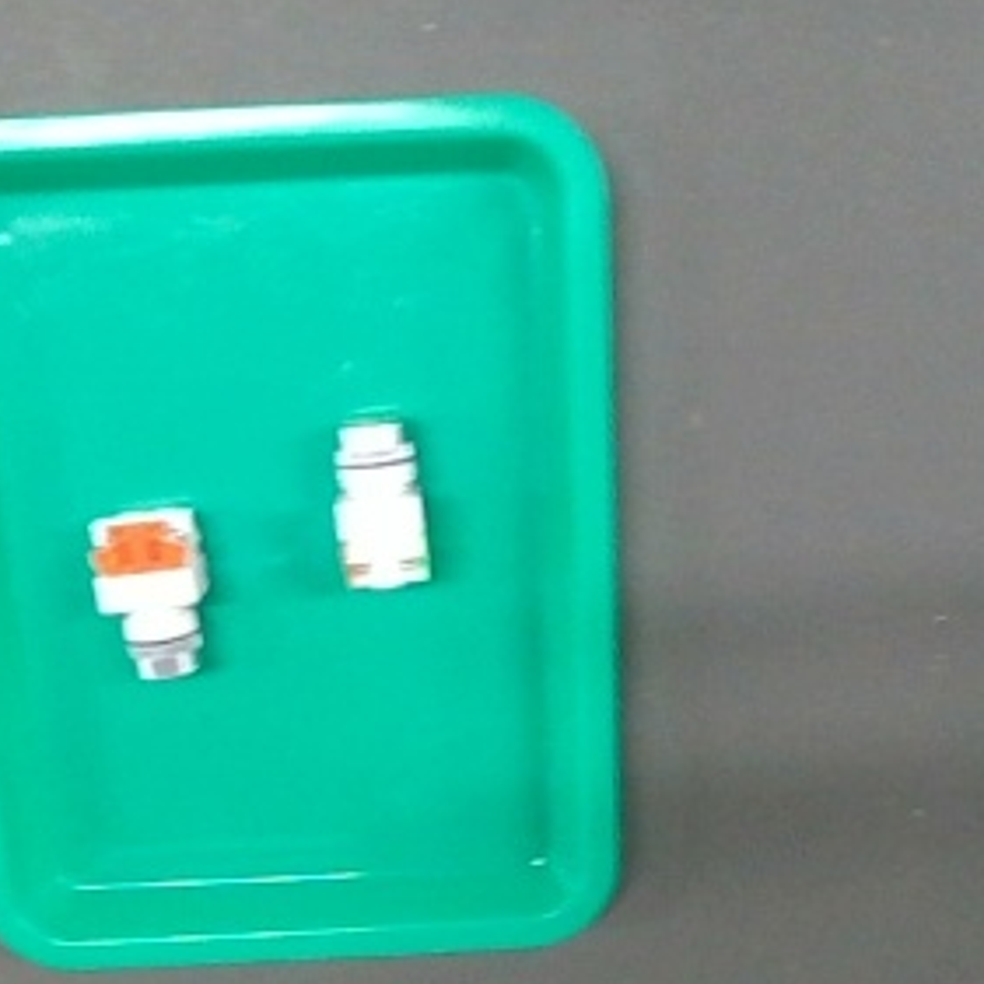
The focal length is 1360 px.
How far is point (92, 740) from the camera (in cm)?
56.5
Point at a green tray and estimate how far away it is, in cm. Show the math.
Location: (145, 313)
Edges: (233, 108), (273, 958)
Apparent size = √((273 − 233)² + (958 − 108)²) = 851 px
True size ≈ 33.0 cm
Distance from the camera = focal length × true size / apparent size = 1360 × 33.0 / 851 = 52.7 cm
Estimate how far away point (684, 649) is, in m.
0.561
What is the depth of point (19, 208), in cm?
50.4
